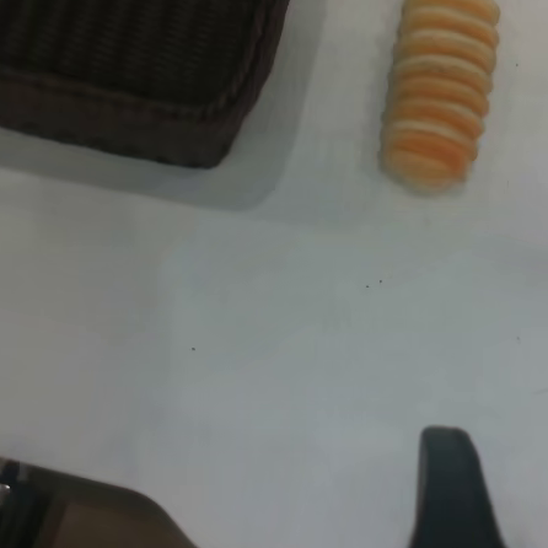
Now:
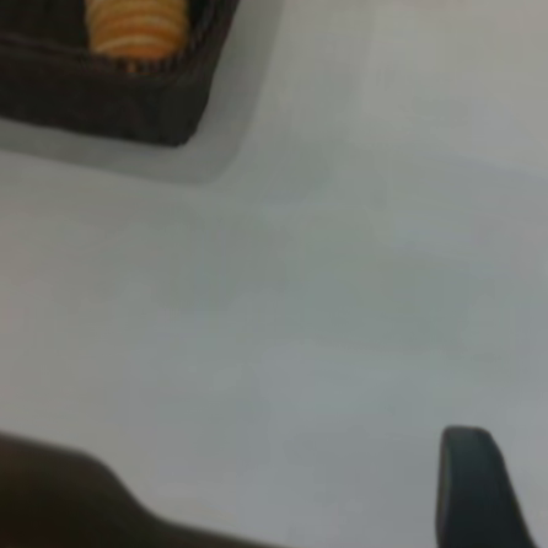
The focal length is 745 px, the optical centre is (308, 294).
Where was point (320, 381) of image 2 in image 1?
[359, 420]
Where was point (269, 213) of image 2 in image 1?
[307, 240]
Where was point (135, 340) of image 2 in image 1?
[174, 377]
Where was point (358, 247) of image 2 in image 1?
[398, 276]
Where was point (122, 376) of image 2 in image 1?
[162, 414]
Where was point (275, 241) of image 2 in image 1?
[313, 270]
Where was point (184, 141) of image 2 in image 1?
[217, 163]
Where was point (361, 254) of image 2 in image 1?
[402, 284]
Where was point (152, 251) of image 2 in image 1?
[189, 282]
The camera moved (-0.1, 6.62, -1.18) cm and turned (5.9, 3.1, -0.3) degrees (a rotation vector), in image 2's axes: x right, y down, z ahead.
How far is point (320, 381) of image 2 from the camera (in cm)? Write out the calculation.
Match in image 1: (359, 420)
Lens distortion: small
With the camera's turn undone = (359, 420) rotated by (-5.9, -3.1, 0.3) degrees = (318, 500)
Shift in y = 500 - 381 = 119 px
Pixels from centre = 500 - 294 = 206 px
Depth = (focal length * move down - pixels from centre * move ahead) / shift = (745 * 6.62 - 206 * (-1.18)) / 119 = (4931.9 - (-243.08)) / 119 = 5174.98 / 119 = 43.5 cm
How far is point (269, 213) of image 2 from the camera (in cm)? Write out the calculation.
Match in image 1: (307, 240)
Lens distortion: small
With the camera's turn undone = (307, 240) rotated by (-5.9, -3.1, 0.3) degrees = (267, 317)
Shift in y = 317 - 213 = 104 px
Pixels from centre = 317 - 294 = 23 px
Depth = (focal length * move down - pixels from centre * move ahead) / shift = (745 * 6.62 - 23 * (-1.18)) / 104 = (4931.9 - (-27.14)) / 104 = 4959.04 / 104 = 47.7 cm
